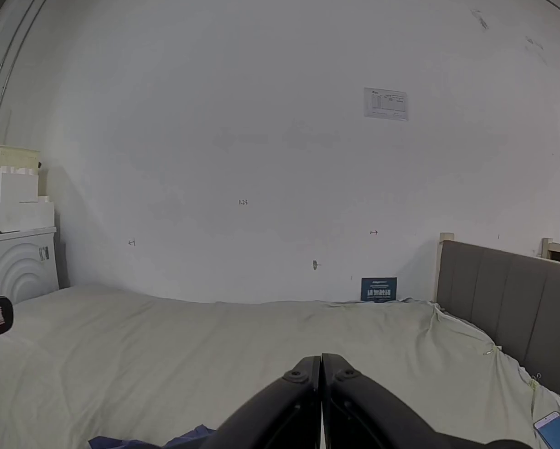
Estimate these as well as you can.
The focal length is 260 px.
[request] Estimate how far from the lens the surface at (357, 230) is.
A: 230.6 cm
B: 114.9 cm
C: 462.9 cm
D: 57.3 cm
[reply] B: 114.9 cm
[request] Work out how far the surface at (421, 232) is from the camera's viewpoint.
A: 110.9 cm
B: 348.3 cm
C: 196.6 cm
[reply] A: 110.9 cm
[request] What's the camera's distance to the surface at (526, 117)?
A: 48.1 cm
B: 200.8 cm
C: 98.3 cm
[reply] C: 98.3 cm
